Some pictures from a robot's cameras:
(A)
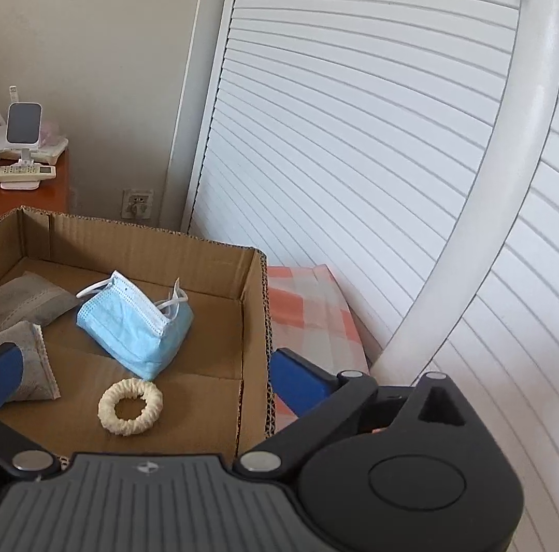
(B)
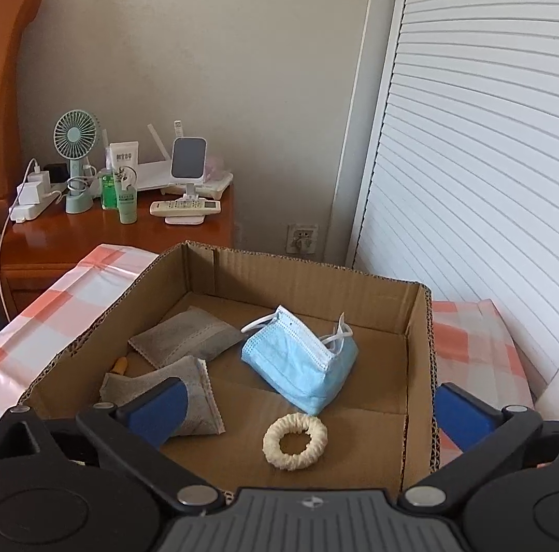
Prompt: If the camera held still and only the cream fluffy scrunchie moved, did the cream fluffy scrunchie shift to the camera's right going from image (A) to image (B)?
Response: Yes.

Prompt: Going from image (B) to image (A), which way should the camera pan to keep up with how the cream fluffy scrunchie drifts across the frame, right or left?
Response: Left.

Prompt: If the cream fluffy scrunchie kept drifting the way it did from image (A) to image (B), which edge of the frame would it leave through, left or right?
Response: Right.

